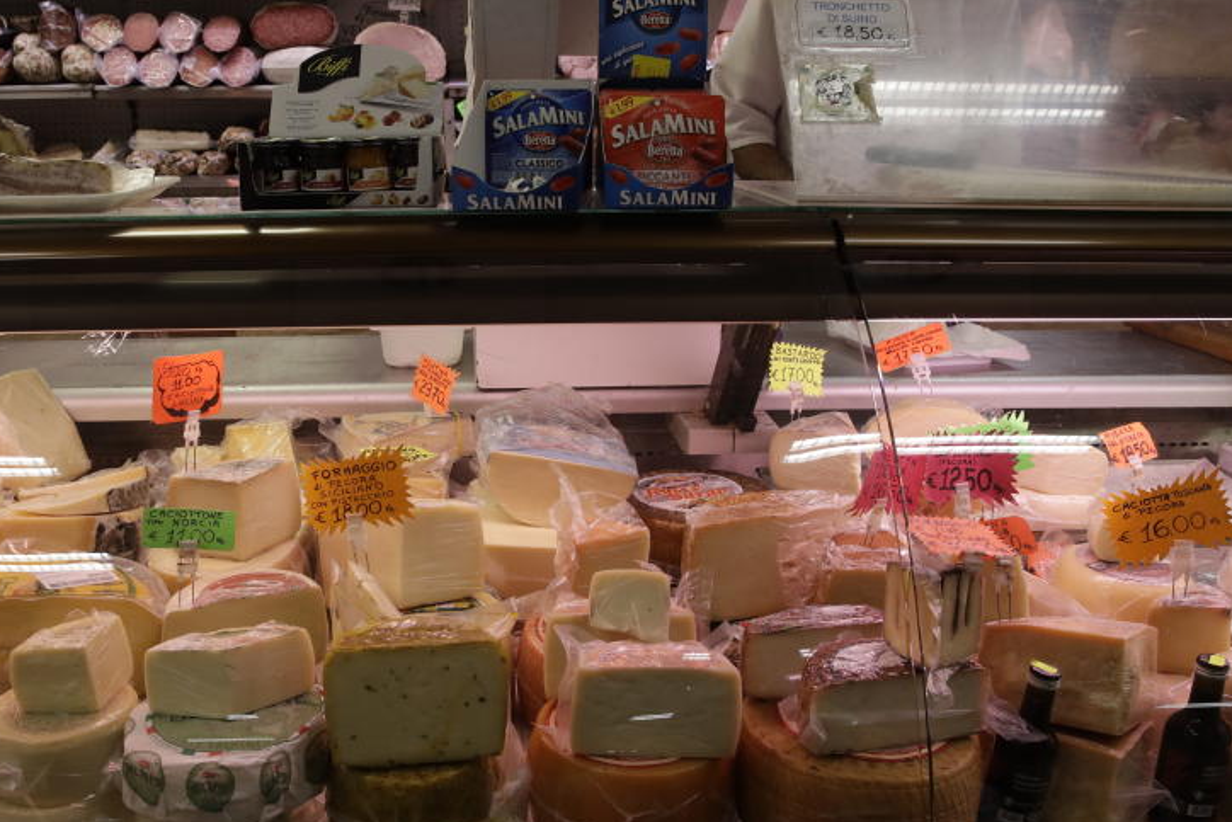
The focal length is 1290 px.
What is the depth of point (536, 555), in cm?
199.9
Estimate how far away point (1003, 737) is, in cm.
163.7
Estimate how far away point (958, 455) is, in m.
1.880
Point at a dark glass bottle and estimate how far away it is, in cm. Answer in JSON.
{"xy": [1021, 766], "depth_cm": 162.7}
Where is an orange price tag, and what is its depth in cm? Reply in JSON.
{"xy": [1169, 518], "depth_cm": 181.0}
